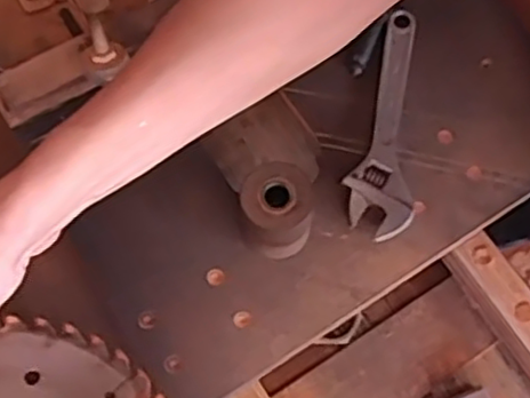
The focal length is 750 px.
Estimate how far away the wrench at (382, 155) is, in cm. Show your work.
Opposite edges: (392, 11), (392, 238)
True size parallel to the image plane ≈ 17.4 cm
Size in pixels = 238 − 11 = 227 px
Distance from the camera = focal length × true size ÷ size in pixels = 750 × 17.4 ÷ 227 = 57.5 cm
